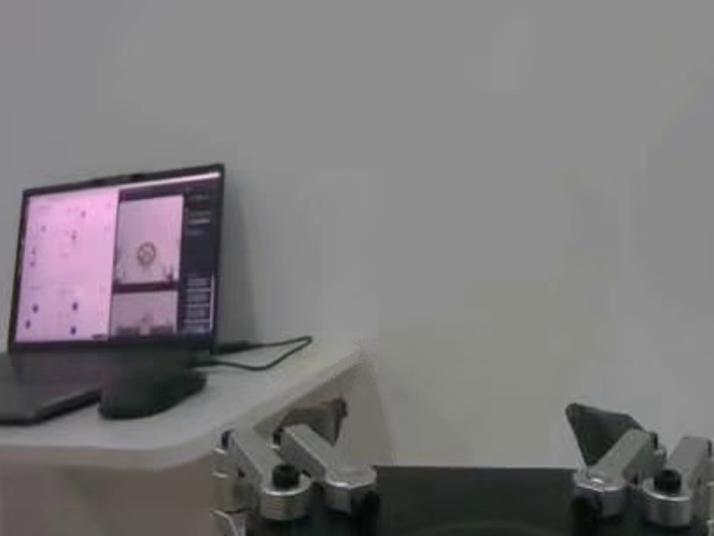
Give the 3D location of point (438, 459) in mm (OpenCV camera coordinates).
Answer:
(104, 242, 726)

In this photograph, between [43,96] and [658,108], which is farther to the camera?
[43,96]

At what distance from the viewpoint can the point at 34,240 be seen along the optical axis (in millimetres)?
926

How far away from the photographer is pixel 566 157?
2.111 ft

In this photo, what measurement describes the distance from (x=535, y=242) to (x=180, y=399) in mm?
414

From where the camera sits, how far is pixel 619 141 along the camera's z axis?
2.031 ft

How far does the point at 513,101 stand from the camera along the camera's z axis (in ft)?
2.176

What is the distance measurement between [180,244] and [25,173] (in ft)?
1.089

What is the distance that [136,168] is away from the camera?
882 mm

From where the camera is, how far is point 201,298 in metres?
0.780

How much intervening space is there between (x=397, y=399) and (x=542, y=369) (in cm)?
18.9

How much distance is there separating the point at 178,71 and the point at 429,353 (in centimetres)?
51.8

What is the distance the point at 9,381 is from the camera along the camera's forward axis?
27.38 inches

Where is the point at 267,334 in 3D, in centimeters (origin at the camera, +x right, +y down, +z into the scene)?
(-11.8, 9.0, 81.2)

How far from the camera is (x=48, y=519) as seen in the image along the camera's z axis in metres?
0.989

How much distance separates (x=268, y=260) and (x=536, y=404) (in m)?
0.396

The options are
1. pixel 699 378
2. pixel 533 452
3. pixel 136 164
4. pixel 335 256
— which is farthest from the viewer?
pixel 136 164

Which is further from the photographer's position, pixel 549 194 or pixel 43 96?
pixel 43 96

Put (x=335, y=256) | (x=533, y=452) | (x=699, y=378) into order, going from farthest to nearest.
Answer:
(x=335, y=256)
(x=533, y=452)
(x=699, y=378)

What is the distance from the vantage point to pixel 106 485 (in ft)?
3.077

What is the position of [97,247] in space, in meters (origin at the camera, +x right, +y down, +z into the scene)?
(-0.359, -0.028, 0.871)

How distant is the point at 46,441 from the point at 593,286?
21.63 inches
